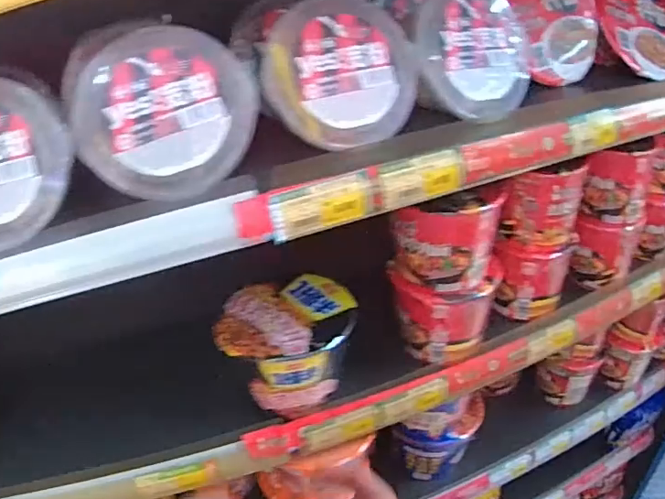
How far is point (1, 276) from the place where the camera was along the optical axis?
0.377 m

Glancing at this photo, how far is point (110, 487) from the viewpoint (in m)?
0.527

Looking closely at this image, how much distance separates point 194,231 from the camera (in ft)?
1.396

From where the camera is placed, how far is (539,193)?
0.630m

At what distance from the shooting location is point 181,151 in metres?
0.441

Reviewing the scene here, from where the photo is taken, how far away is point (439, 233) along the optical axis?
564 millimetres
